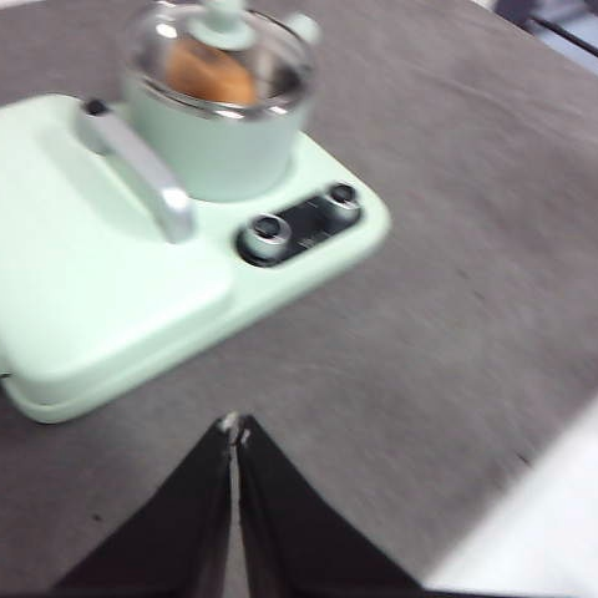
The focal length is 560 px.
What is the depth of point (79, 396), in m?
0.359
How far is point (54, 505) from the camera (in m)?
0.371
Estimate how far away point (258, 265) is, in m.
0.439
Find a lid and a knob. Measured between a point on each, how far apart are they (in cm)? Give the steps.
Lid: at (207, 55), depth ≈ 45.5 cm
Knob: at (268, 233), depth ≈ 44.2 cm
Difference across the image ≈ 15.2 cm
Depth difference = 45.5 − 44.2 = 1.3 cm
Straight-line distance = √(difference across the image² + depth difference²) = √(15.2² + 1.3²) = 15.3 cm
